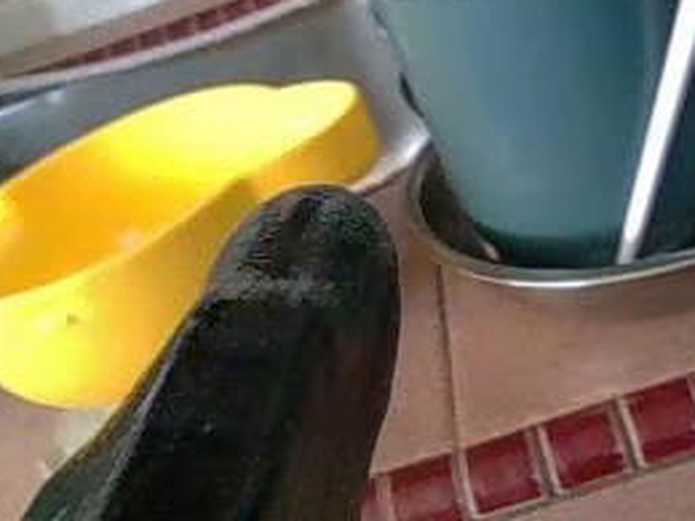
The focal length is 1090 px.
**Question:** Can you tell how far the white-handled spatula at (x=690, y=41) is from the camera, in mm? No need to be exact.
**Answer:** Maybe 245 mm.

**Question:** How far from the camera would you say pixel (x=642, y=108) is, in mm? No need to be exact.
**Answer:** I'd estimate 254 mm.

**Question:** Is the camera more than 100 mm away from pixel (x=677, y=519)? Answer yes or no.
**Answer:** Yes.

**Question:** Pixel (x=97, y=44) or pixel (x=450, y=94), which one's closer?
**Answer:** That would be pixel (x=450, y=94).

**Question:** How far away from the viewer does pixel (x=1, y=276) sit, in mm? No need to be exact.
**Answer:** Around 345 mm.

**Question:** Between pixel (x=642, y=108) and the white-handled spatula at (x=690, y=41), what's the distance, in mm? No need to be exact.
**Answer:** It's about 20 mm.

